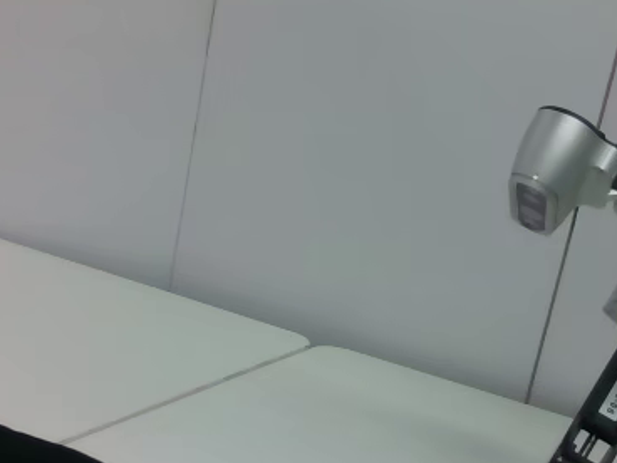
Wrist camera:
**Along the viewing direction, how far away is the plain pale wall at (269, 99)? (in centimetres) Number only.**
90.1

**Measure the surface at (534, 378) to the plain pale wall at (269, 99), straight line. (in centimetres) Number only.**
32.8

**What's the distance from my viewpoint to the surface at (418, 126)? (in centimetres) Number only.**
85.6

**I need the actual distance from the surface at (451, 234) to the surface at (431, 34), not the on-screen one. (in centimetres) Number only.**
16.3

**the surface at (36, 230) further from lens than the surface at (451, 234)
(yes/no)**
Yes

